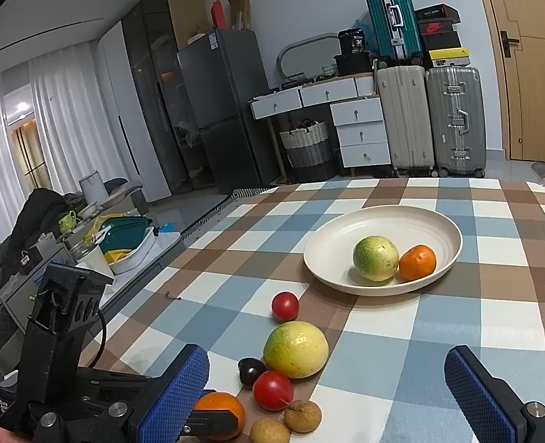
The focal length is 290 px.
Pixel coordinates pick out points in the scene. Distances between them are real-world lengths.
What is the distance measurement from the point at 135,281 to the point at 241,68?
200.2 cm

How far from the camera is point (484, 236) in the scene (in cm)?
31.2

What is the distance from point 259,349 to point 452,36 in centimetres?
201.8

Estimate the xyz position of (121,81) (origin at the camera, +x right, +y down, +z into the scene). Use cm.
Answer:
(-185.0, -170.2, 283.3)

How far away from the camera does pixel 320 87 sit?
1826 mm

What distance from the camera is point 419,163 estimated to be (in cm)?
171.3

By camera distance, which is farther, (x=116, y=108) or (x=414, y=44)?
(x=116, y=108)

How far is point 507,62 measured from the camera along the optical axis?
1370 mm

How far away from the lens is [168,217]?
108.09 inches

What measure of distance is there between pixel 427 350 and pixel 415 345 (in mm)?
13

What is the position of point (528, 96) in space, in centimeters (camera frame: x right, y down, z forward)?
(179.1, -106.1, 138.9)

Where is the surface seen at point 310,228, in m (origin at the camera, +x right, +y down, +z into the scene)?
(0.062, 0.011, 0.480)

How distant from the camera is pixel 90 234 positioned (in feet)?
3.01

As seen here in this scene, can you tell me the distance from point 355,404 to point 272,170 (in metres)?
2.36

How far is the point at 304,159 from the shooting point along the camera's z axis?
2128 mm

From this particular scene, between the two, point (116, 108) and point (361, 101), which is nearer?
point (361, 101)

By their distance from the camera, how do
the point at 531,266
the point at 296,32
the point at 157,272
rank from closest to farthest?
the point at 531,266 < the point at 157,272 < the point at 296,32

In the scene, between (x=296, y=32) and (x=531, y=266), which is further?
(x=296, y=32)

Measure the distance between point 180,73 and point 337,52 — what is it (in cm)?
143.4

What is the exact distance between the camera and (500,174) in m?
1.49

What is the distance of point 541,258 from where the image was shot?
0.24 m

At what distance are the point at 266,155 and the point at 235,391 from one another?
229.8 centimetres

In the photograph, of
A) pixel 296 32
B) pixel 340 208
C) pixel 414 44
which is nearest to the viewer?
pixel 340 208
